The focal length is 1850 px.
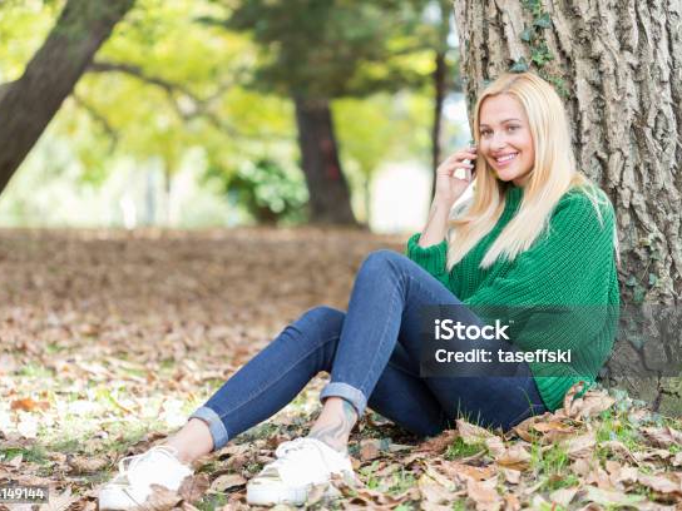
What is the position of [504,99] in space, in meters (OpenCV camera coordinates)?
(0.61, -0.58, 6.92)

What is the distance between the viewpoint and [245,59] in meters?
34.8

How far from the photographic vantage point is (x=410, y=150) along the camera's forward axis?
50865 millimetres

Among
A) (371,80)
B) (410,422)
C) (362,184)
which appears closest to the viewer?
(410,422)

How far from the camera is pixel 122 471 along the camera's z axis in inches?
227

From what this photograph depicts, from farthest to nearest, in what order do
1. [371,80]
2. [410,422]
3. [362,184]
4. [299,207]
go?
[362,184], [299,207], [371,80], [410,422]

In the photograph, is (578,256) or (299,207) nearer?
(578,256)

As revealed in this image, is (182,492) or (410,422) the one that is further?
(410,422)

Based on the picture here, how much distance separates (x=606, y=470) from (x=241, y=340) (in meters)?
7.05

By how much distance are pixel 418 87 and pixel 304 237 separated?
9.80 feet

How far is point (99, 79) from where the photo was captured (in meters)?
34.0

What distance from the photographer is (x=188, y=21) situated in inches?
1198

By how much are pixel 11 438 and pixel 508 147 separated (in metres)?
2.44

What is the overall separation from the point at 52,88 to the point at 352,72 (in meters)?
8.67

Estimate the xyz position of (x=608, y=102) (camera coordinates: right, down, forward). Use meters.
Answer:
(1.05, -0.60, 7.24)

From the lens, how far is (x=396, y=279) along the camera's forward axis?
620cm

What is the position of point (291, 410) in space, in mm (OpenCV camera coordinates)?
(-234, 732, 8751)

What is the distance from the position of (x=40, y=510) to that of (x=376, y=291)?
1316 mm

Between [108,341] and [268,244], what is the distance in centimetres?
1101

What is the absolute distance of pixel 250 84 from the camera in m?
24.7

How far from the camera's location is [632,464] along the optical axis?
5940 millimetres

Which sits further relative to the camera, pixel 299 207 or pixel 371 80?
pixel 299 207

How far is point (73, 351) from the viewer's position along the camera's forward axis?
11.1m
